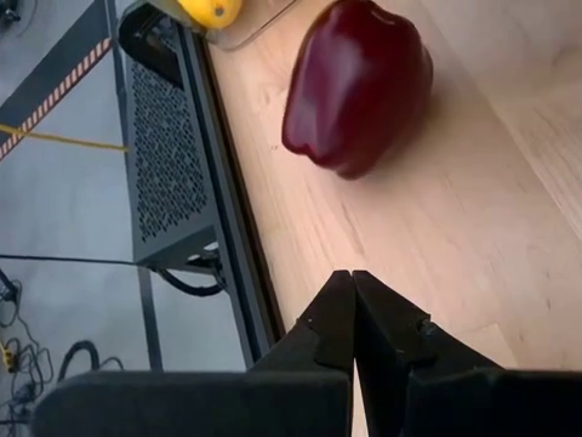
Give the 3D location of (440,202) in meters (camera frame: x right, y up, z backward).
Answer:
(0.079, 0.009, -0.200)

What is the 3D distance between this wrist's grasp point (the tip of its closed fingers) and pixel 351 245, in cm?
11.7

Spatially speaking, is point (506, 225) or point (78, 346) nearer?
point (506, 225)

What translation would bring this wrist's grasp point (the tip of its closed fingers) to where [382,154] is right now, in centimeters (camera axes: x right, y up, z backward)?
(2.9, 5.3, -9.2)

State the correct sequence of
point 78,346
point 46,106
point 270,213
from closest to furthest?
point 270,213 < point 78,346 < point 46,106

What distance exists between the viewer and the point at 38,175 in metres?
2.427

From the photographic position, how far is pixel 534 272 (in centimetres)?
16.8

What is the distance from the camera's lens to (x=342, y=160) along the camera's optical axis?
194mm

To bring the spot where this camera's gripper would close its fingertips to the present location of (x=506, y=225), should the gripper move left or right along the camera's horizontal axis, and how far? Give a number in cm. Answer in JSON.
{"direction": "right", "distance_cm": 8.4}

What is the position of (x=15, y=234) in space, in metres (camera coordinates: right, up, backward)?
(-1.622, -0.097, -2.425)

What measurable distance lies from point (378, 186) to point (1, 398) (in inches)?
100.82

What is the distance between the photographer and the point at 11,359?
2.104 m

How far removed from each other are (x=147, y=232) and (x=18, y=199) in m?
2.198

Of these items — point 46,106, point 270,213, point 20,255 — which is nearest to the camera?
point 270,213

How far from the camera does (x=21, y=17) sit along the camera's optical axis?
10.515 feet

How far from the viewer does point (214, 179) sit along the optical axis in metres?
0.278

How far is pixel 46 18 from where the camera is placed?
9.554 feet

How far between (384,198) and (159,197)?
653mm

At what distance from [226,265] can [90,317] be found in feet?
6.028

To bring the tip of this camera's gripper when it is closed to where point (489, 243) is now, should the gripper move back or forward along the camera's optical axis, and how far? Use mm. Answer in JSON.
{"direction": "forward", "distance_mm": 74}

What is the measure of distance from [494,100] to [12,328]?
2629 mm

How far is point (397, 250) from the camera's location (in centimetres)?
20.8

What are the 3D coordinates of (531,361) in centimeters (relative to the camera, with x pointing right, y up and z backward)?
(10.4, -6.2, -16.1)

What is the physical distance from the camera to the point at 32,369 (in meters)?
1.987

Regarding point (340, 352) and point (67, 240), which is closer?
point (340, 352)

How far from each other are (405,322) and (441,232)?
0.454 ft
